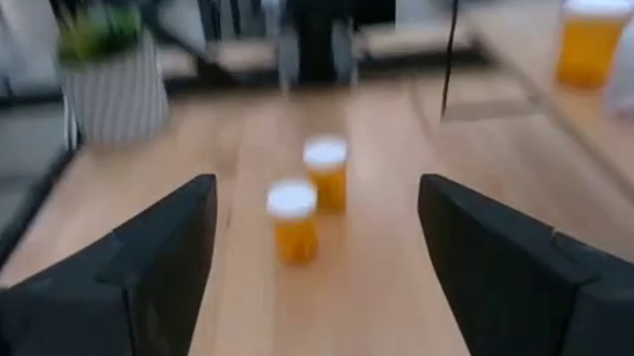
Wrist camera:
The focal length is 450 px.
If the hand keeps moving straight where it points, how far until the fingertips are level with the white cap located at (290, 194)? About 0.262 meters
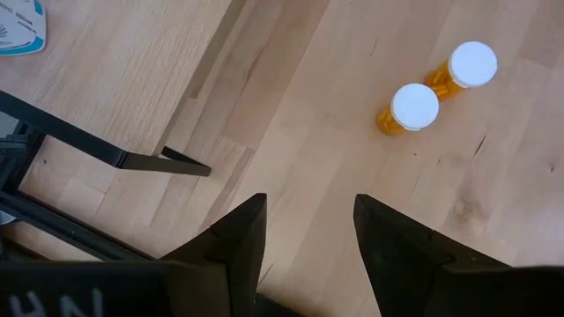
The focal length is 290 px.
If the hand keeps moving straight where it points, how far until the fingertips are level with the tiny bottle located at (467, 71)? About 0.191 meters
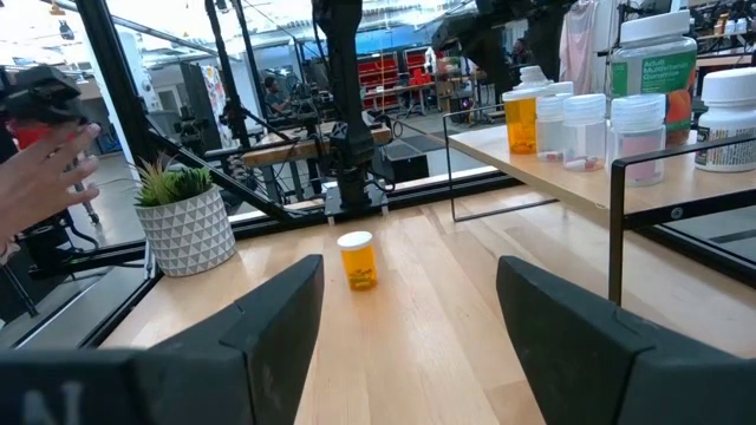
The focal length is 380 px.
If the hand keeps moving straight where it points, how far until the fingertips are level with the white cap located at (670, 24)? About 0.269 meters
